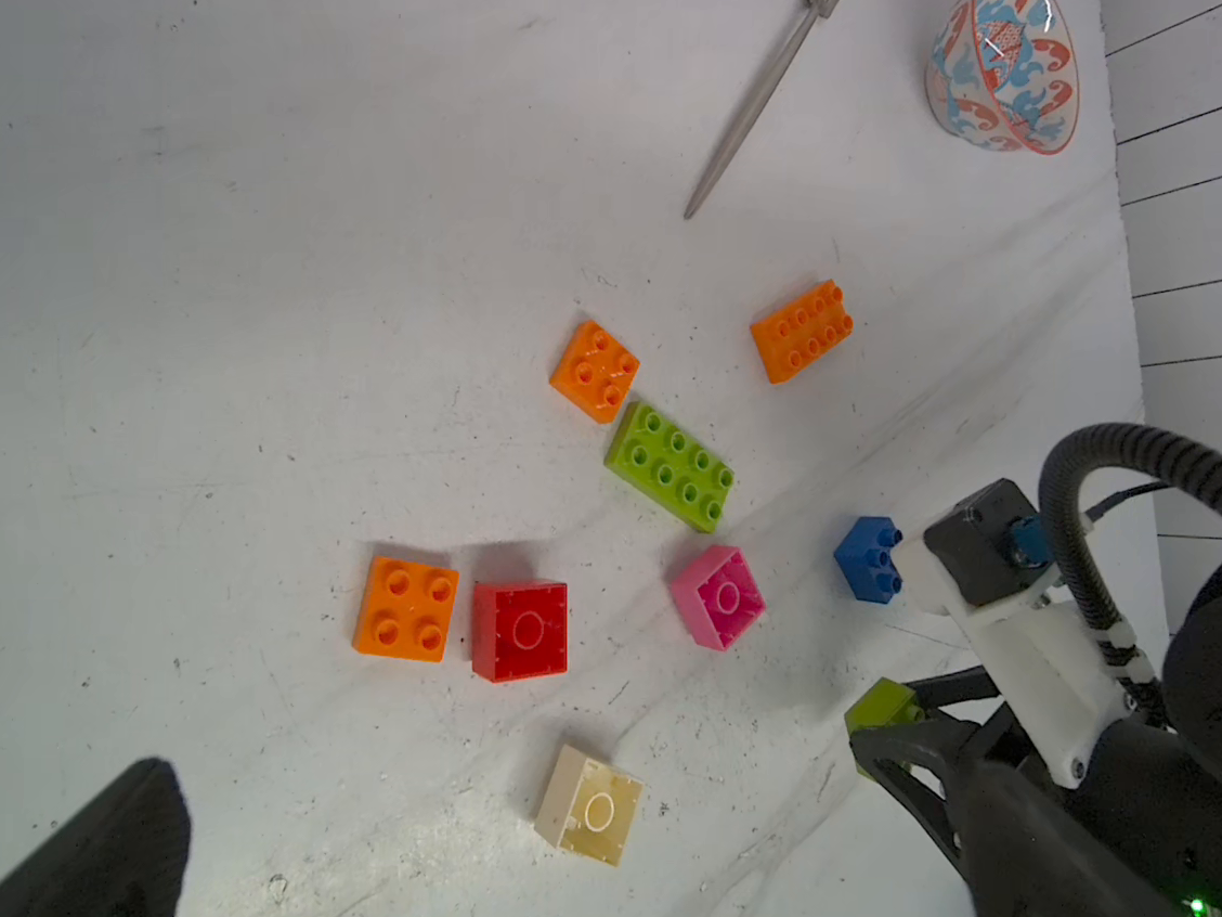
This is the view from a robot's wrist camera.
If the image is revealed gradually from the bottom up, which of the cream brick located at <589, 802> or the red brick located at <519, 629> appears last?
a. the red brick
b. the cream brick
a. the red brick
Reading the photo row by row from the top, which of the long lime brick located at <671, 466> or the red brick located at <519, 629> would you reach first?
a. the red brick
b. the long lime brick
b. the long lime brick
